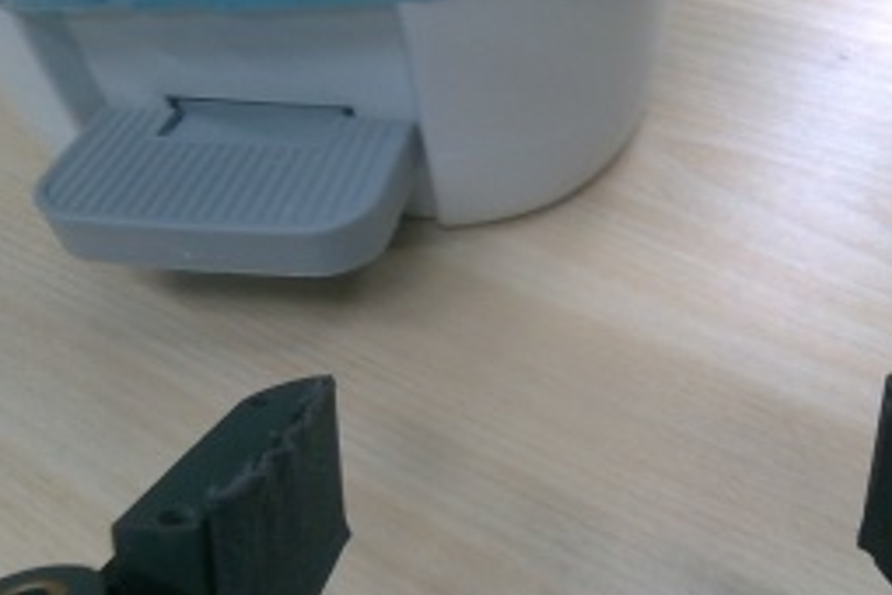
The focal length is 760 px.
The longest side of the ribbed grey pedal is approximately 2.7 inches.
The range from the camera to the ribbed grey pedal is 5.6 inches.
